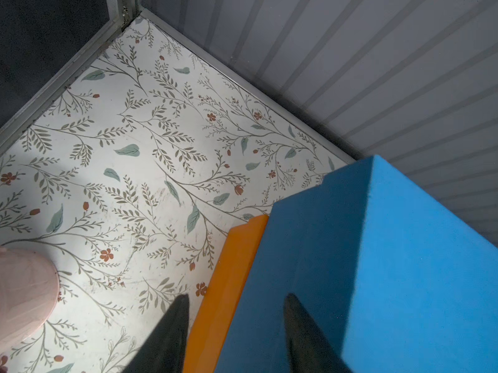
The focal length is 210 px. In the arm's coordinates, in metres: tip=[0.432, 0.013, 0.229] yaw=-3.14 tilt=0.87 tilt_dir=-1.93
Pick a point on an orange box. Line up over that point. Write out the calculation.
Orange box: pixel (227, 291)
Going straight down, the gripper lands at: (173, 276)
Error right in the picture ≈ 0.044 m
Error up in the picture ≈ -0.010 m
Picture right, in the arm's axes = (cos(yaw), sin(yaw)) = (cos(-3.14), sin(-3.14)) = (-1.000, -0.002)
Picture up, in the arm's axes = (-sin(yaw), cos(yaw)) = (0.002, -1.000)
Move = error right × picture right + error up × picture up = 0.044 × (-1.000, -0.002) + (-0.010) × (0.002, -1.000) = (-0.044, 0.010) m
Goal = tip + move = (0.432, 0.013) + (-0.044, 0.010) = (0.388, 0.023) m
Distance to move = √((-0.044)² + 0.010²) = 0.045 m
Lined up already (within 0.02 m)? 0.045 ≥ 0.02, so no
